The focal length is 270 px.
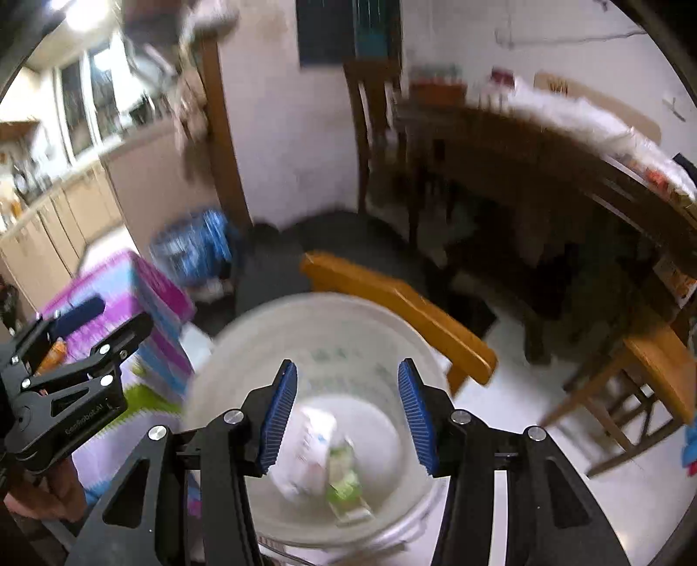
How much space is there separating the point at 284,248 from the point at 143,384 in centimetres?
79.6

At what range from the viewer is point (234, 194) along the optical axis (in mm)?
1089

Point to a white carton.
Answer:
(309, 449)

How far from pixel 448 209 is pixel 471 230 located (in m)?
0.196

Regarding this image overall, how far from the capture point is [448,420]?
0.075m

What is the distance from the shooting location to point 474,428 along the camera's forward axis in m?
0.070

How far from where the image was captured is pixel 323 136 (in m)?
1.143

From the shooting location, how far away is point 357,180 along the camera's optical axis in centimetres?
143.4

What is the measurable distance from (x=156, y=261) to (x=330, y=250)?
0.723 m

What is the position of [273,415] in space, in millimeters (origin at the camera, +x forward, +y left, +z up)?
(80, 25, -39)

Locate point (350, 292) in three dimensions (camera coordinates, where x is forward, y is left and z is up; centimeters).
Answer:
(33.0, -0.2, 0.6)

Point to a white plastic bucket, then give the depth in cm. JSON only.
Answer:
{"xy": [314, 331], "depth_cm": 32.3}

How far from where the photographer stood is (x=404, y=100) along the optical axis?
1.361ft

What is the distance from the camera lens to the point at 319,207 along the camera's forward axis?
54.30 inches

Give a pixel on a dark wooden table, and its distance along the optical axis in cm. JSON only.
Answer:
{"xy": [545, 144], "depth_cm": 27.5}

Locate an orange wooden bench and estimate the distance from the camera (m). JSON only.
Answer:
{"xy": [392, 301], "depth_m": 0.294}

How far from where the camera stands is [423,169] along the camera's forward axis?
1.087m

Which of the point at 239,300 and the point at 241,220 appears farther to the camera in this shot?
the point at 241,220

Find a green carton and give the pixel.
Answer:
(344,479)

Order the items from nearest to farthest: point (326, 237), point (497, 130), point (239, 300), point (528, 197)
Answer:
point (497, 130) < point (528, 197) < point (239, 300) < point (326, 237)

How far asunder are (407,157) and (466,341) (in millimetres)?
1269

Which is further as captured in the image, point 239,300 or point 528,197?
point 239,300
